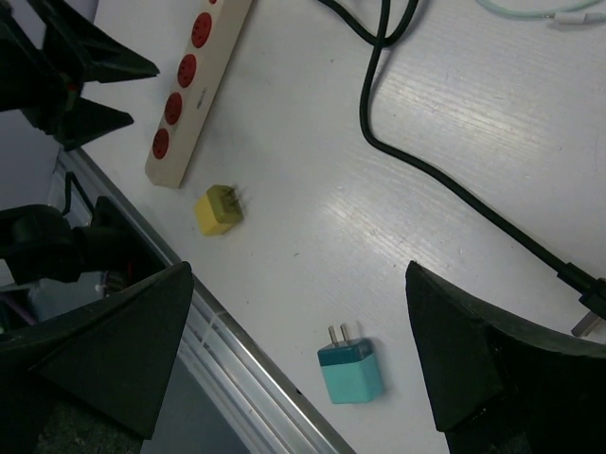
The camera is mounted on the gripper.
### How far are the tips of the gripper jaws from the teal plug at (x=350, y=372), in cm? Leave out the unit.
17.5

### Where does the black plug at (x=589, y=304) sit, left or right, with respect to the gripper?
right

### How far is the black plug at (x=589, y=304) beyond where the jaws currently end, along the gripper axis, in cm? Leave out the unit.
1.4

